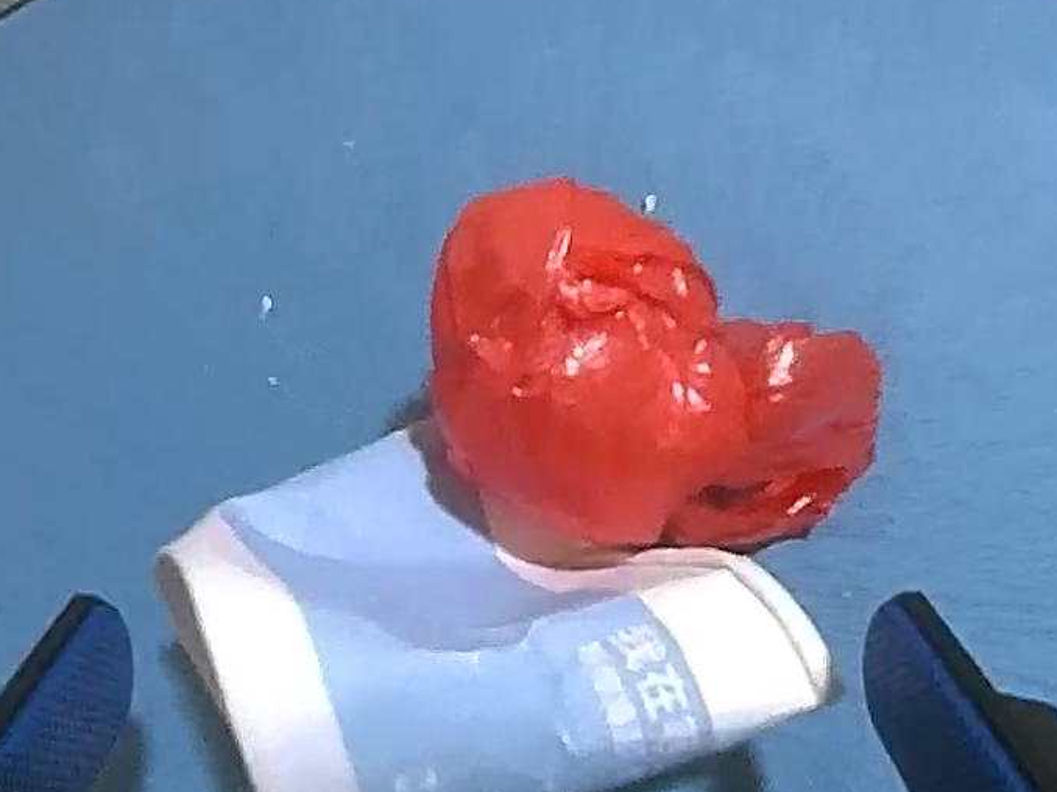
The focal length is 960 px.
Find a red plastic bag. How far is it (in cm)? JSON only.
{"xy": [600, 403], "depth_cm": 13.5}
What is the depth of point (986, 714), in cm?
8.1
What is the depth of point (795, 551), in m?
0.17
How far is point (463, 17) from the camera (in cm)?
32.9
